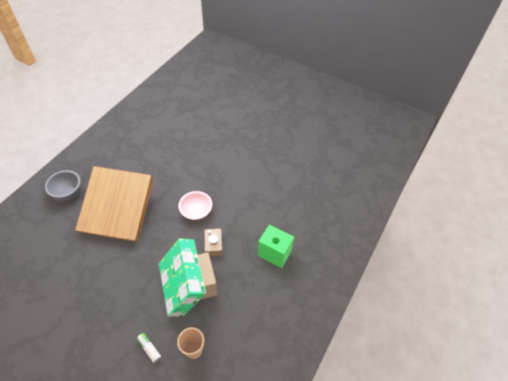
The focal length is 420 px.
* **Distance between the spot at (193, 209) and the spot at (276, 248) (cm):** 27
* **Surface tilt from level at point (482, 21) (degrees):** 90
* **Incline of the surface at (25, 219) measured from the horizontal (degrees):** 0
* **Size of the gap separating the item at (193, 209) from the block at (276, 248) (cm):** 16
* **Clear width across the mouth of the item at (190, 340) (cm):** 5
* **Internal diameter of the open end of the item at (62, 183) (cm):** 8
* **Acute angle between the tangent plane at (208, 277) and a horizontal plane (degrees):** 0
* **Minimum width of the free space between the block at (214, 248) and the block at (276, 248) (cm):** 9
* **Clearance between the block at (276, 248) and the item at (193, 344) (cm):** 24
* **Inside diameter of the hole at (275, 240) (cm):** 2
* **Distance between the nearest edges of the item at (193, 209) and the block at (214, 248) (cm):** 4
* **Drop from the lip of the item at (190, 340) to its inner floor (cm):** 7
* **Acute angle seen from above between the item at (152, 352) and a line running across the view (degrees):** 49
